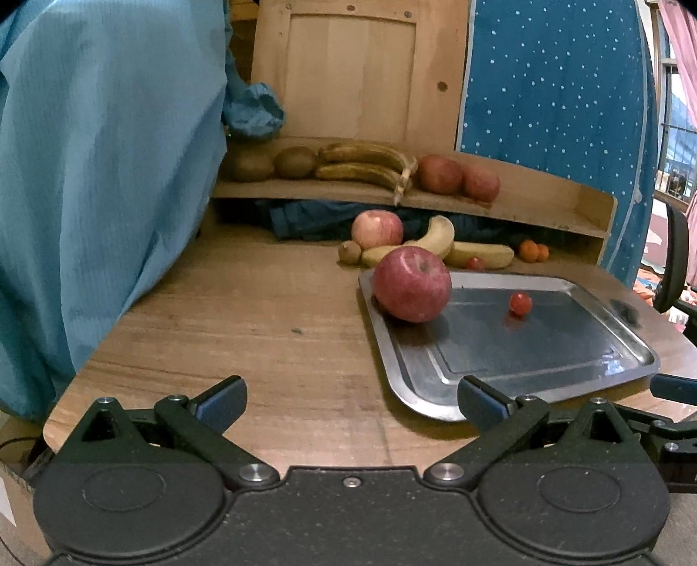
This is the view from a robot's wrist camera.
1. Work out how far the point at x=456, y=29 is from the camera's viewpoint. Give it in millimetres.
377 millimetres
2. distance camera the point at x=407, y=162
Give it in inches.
16.5 inches
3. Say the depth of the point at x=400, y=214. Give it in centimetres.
42.6 centimetres
